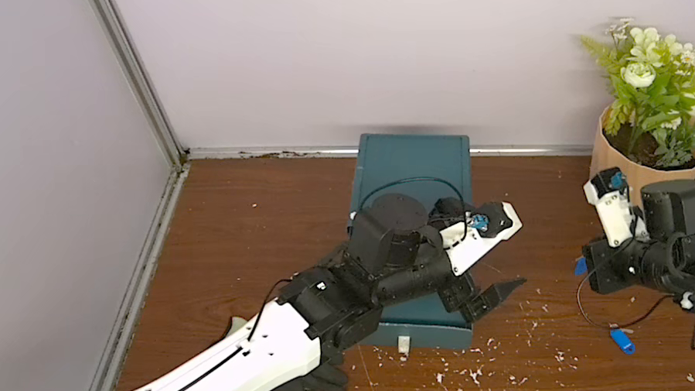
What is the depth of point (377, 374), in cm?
91.8
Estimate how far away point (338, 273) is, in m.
0.58
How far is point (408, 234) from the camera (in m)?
0.53
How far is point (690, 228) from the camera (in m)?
0.56
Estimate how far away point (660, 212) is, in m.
0.58
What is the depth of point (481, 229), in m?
0.58
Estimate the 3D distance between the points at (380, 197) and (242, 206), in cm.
67.2
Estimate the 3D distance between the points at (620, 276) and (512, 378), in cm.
31.8
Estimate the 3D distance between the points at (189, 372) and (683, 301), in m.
0.45
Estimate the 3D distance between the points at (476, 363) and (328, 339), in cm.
46.9
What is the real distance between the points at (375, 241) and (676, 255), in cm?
32.1
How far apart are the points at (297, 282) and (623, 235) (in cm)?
39.4
